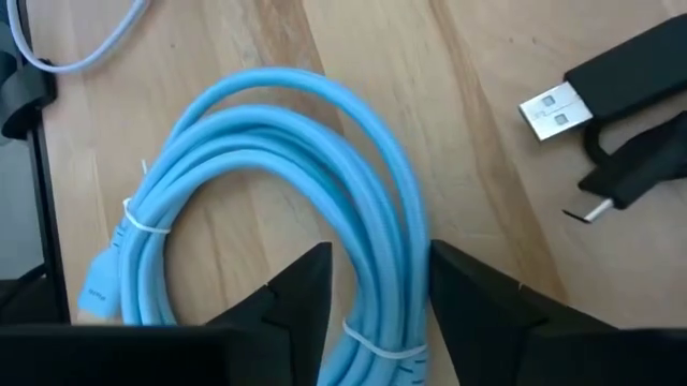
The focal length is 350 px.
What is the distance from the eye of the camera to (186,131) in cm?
13.2

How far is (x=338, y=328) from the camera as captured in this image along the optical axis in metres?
0.12

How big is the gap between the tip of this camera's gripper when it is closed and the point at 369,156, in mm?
34

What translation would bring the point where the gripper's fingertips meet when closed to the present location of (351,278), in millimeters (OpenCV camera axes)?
(-8, 9, 6)

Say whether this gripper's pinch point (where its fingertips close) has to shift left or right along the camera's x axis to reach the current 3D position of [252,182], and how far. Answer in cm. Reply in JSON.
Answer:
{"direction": "left", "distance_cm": 4.7}

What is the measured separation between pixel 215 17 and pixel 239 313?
5.38 inches

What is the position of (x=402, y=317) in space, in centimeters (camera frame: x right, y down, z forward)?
(1.6, 3.5, 9.7)

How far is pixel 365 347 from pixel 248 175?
0.256ft

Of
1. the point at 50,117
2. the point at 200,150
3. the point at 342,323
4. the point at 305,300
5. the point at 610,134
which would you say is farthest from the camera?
the point at 50,117

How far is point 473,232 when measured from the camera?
0.10m

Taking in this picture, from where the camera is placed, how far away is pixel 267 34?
137mm

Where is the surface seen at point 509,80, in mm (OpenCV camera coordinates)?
(48, -33, 99)

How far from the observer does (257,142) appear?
0.401ft

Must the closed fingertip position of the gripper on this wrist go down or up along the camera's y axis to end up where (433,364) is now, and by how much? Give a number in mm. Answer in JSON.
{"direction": "down", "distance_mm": 34}

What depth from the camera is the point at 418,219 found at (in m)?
0.10

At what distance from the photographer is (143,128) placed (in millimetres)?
166

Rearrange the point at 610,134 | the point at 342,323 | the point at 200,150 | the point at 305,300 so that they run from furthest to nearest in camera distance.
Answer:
the point at 200,150
the point at 342,323
the point at 610,134
the point at 305,300

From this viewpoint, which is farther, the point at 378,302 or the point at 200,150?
the point at 200,150

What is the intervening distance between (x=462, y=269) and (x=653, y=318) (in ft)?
0.16

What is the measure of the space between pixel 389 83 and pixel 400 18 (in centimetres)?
2.2

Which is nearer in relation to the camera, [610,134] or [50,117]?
[610,134]

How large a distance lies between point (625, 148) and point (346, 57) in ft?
0.28

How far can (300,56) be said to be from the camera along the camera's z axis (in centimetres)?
13.0

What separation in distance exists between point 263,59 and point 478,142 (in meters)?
0.09

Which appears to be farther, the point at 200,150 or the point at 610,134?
the point at 200,150

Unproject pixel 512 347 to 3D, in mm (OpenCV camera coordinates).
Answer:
(30, 27, 61)

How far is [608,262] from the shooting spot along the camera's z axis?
0.287 feet
